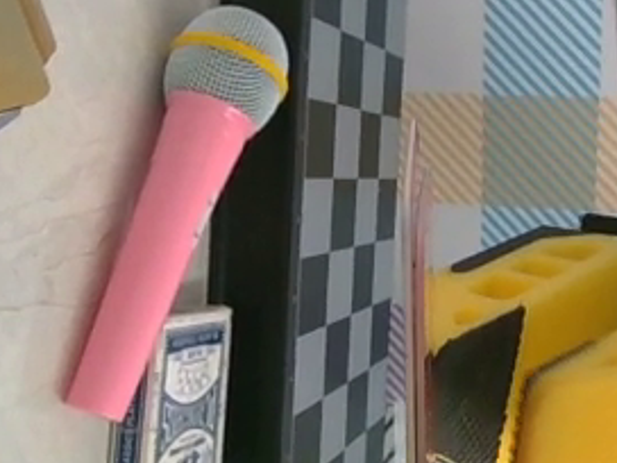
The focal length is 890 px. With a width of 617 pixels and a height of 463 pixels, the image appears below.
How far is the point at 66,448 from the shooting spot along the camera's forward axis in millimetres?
354

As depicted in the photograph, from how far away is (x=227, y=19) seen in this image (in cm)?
37.7

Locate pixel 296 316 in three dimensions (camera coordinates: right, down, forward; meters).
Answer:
(-0.005, 0.041, 0.443)

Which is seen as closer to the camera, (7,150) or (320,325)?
(7,150)

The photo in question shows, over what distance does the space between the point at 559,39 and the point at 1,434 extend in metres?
0.48

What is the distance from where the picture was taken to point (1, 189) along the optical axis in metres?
0.31

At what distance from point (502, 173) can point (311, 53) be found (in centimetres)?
29.1

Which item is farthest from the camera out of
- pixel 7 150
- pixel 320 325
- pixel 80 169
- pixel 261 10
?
pixel 320 325

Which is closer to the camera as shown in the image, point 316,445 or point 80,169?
point 80,169

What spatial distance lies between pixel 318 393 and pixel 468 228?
0.27m

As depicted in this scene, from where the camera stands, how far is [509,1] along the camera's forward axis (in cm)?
65.1

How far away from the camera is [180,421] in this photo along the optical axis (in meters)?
0.39

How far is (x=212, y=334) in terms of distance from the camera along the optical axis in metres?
0.41

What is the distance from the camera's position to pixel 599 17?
2.067 ft

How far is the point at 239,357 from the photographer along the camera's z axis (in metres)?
0.44

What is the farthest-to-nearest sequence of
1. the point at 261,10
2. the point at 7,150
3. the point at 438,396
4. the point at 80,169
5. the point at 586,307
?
the point at 261,10, the point at 80,169, the point at 7,150, the point at 586,307, the point at 438,396

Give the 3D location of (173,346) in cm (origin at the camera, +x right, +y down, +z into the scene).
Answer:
(-5.5, 4.7, 38.2)

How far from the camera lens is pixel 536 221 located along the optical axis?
68.5 cm

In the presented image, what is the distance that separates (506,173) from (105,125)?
0.40 m

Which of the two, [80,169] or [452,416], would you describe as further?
[80,169]

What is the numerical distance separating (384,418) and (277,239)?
8.66 inches

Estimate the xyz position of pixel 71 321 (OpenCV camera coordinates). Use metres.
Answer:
(-0.088, 0.034, 0.350)

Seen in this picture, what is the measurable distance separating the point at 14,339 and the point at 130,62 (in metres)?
0.12
